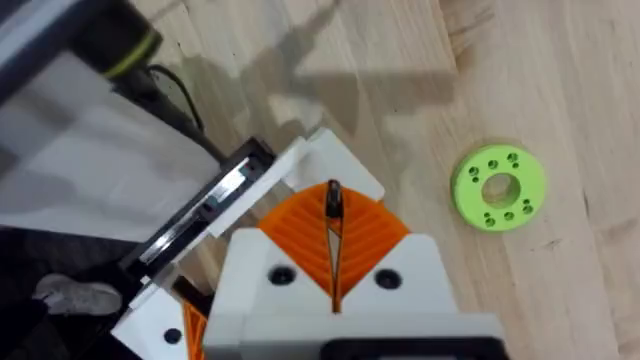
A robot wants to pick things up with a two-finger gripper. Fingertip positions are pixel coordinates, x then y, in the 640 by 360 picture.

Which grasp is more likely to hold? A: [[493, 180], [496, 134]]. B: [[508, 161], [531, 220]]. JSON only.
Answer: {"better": "A", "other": "finger_hits_object"}

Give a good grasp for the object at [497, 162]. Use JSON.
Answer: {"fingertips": [[495, 182], [526, 140]]}

